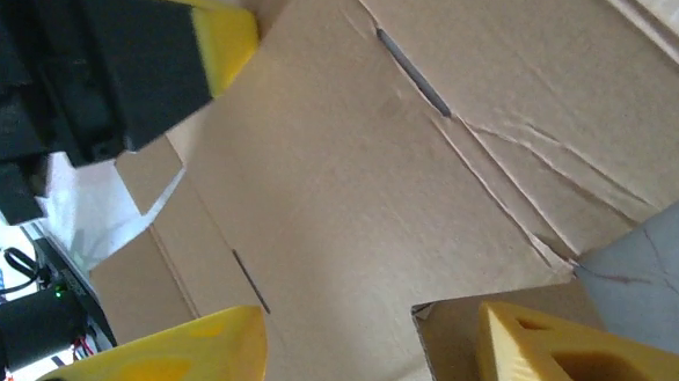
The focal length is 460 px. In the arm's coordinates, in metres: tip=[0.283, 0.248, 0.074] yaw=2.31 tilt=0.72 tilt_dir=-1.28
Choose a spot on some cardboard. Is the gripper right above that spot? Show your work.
Cardboard: pixel (458, 112)
Where the gripper would land: (495, 242)
Offset right in the image: about -0.014 m
Offset up in the image: about 0.040 m
Image right, in the arm's axes = (cos(yaw), sin(yaw)) = (cos(2.31), sin(2.31)) = (-0.674, 0.739)
Image up, in the arm's axes = (-sin(yaw), cos(yaw)) = (-0.739, -0.674)
Move = offset right * image right + offset up * image up = -0.014 * (-0.674, 0.739) + 0.040 * (-0.739, -0.674) = (-0.020, -0.037) m
New position = tip + move = (0.283, 0.248) + (-0.020, -0.037) = (0.263, 0.211) m
Distance to move = sqrt((-0.020)^2 + (-0.037)^2) = 0.042 m
Lined up (within 0.02 m)? 0.042 >= 0.02, so no
